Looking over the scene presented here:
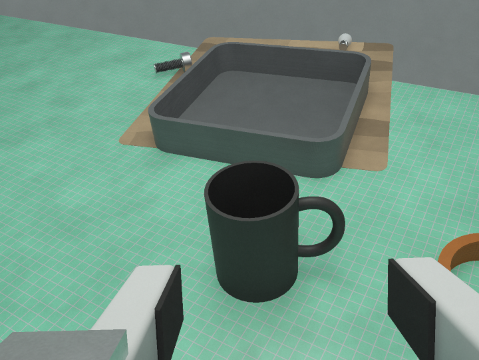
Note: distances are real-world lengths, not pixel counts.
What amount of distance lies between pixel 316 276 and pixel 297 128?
0.230 m

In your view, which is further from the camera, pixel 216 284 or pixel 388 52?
pixel 388 52

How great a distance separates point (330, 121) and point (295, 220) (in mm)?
263

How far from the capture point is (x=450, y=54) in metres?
2.595

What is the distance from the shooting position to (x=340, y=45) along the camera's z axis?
2.388 ft

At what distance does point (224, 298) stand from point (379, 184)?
20.9cm

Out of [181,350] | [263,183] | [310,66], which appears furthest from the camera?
[310,66]

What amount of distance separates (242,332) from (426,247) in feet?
0.591

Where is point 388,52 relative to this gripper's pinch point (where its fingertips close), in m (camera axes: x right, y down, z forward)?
(0.224, -0.240, 0.580)

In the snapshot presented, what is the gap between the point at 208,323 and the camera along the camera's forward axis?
0.357 meters

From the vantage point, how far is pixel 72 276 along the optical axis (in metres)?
0.406

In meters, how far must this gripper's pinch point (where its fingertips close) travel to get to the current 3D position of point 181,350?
0.221

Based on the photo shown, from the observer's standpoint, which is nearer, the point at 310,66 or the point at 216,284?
the point at 216,284

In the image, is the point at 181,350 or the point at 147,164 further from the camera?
the point at 147,164

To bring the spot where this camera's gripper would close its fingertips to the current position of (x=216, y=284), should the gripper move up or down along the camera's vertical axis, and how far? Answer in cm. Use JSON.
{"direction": "down", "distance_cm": 5.3}

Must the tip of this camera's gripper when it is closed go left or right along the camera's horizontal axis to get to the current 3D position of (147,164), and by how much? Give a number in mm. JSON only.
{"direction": "left", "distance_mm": 122}

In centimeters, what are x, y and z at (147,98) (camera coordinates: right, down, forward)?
(-13.4, -11.8, 66.3)

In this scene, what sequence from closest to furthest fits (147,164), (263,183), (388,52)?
(263,183) → (147,164) → (388,52)

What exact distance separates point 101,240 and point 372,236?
25.7 centimetres

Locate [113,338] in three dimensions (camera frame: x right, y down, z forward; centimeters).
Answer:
(-2.5, 3.1, 8.9)

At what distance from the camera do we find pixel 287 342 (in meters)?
0.339

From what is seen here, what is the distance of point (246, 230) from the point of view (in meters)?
0.319

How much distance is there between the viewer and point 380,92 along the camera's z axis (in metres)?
0.627

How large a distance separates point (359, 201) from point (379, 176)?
0.047 meters

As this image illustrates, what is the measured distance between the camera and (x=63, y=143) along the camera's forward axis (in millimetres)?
583

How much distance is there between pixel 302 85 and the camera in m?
0.653

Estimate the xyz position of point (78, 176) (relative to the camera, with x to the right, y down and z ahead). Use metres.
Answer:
(-0.185, -0.004, 0.524)
